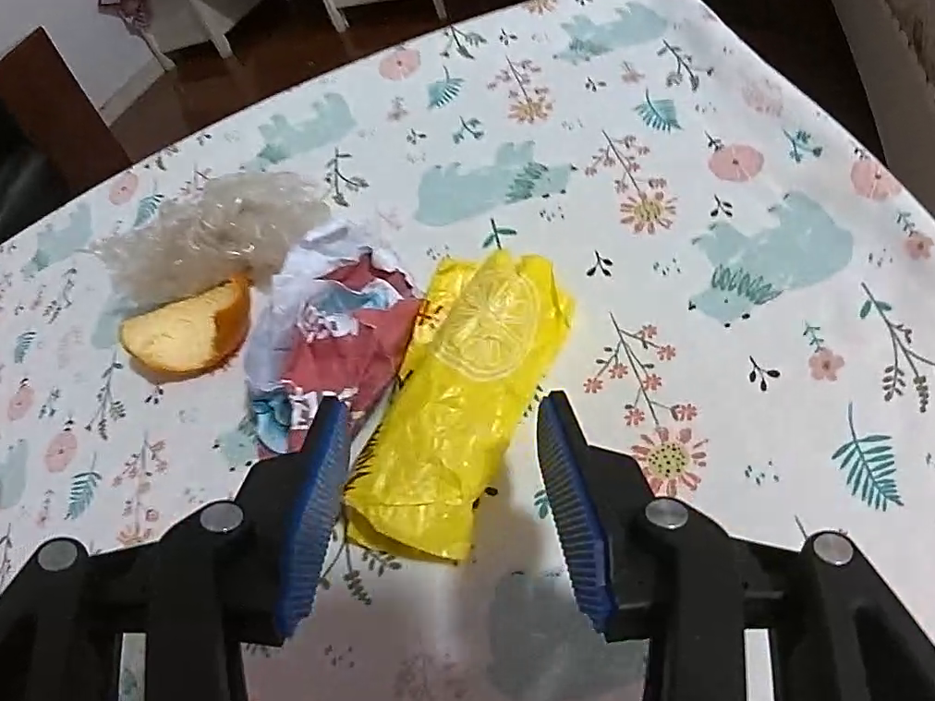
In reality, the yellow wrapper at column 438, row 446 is 3.2 centimeters wide.
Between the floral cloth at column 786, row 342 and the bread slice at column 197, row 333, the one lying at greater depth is the bread slice.
